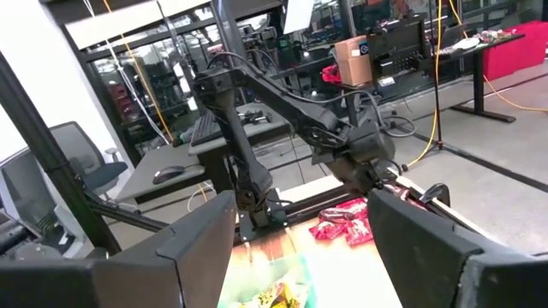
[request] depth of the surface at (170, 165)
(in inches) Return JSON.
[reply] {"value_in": 48.5}
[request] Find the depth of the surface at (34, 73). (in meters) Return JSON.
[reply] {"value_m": 2.806}
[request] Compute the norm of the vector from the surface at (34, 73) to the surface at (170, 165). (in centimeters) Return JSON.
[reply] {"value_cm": 270.3}
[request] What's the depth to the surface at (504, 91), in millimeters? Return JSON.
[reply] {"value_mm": 3240}
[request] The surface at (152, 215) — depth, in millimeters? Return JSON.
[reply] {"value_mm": 2967}
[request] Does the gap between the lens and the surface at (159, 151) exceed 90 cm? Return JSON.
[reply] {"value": true}
